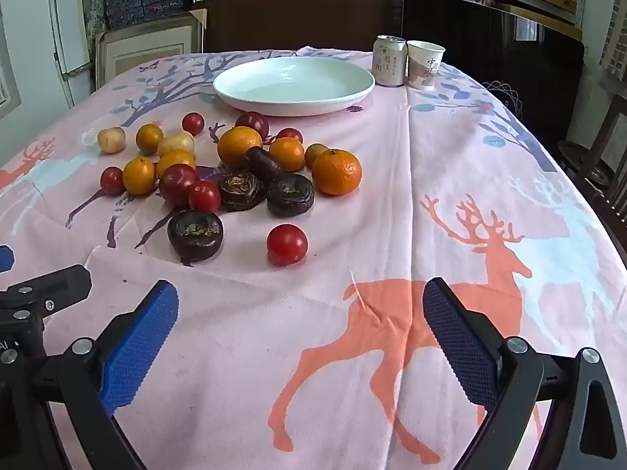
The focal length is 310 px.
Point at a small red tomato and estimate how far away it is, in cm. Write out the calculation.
Pixel: (288, 244)
Edges: (283, 224), (291, 264)
Span in the image = √((291 − 283)² + (264 − 224)²) = 41 px
True span ≈ 2.9 cm
Distance from the camera = focal length × true span ÷ span in the image = 310 × 2.9 ÷ 41 = 21.9 cm
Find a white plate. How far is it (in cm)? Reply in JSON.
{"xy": [301, 85], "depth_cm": 50.2}
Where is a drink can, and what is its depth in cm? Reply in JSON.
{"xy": [389, 52], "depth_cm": 48.1}
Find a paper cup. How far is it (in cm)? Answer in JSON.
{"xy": [425, 56], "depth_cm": 46.4}
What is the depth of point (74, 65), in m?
1.132
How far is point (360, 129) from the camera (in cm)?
38.2
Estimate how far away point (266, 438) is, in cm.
12.2
